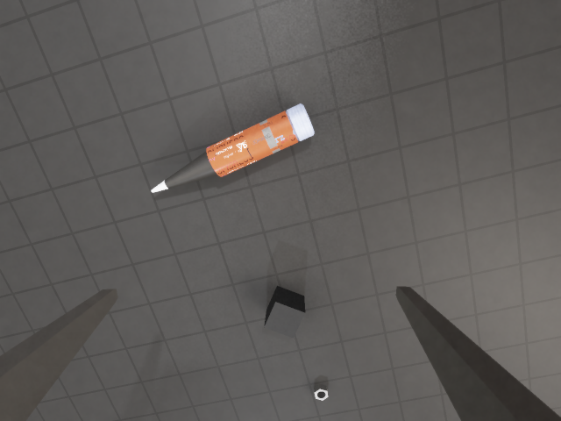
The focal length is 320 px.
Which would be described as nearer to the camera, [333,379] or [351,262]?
[351,262]

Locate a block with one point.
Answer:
[285,311]

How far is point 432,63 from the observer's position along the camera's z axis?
0.583 feet

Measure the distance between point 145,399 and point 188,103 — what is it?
228mm

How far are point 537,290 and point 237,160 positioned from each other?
0.711 feet

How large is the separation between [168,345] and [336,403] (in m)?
0.135

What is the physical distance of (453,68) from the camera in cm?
17.8

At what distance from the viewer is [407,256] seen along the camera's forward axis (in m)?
0.209

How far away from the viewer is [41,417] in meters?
0.259

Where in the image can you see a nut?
[321, 395]

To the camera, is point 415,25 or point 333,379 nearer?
point 415,25

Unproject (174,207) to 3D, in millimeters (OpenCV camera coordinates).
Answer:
(-69, -2, 206)

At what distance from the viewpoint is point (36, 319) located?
0.766 ft

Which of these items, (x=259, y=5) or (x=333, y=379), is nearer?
(x=259, y=5)

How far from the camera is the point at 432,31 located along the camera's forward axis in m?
0.173

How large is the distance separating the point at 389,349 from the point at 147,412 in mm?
197

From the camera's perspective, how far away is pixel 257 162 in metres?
0.196

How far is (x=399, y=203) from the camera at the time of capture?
200mm

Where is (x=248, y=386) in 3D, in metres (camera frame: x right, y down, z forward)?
(-0.025, 0.135, 0.243)

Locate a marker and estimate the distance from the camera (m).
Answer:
[244, 147], 0.175 m
